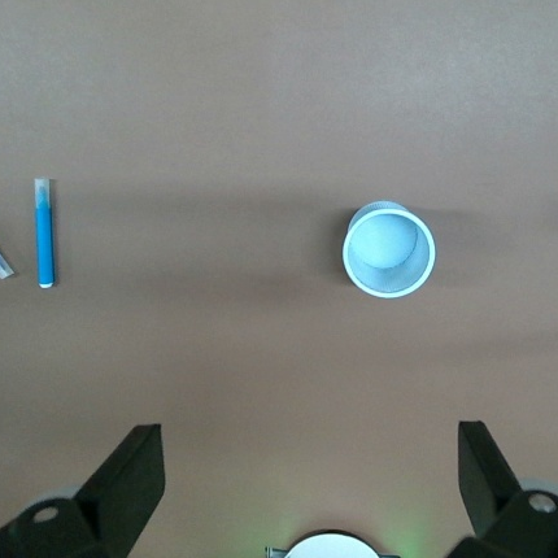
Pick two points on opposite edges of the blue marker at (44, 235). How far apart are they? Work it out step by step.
True span ≈ 13.0 cm
Edges: (41, 178), (47, 287)
Span in pixels = √((47 − 41)² + (287 − 178)²) = 109 px
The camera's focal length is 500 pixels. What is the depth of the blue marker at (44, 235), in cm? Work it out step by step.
Distance = focal length × true span / span in pixels = 500 × 13.0 / 109 = 59.6 cm
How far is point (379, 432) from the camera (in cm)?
64.5
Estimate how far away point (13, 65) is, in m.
0.55
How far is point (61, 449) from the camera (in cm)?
66.7
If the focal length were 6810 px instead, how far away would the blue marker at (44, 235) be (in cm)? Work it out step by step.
Distance = focal length × true span / span in pixels = 6810 × 13.0 / 109 = 812.2 cm
